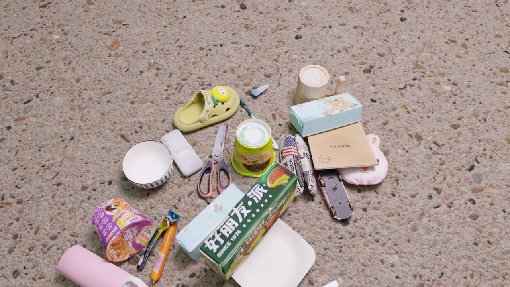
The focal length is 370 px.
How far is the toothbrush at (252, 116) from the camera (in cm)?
97.4
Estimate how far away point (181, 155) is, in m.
0.917
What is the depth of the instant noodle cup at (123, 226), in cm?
79.0
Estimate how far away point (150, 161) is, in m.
0.847
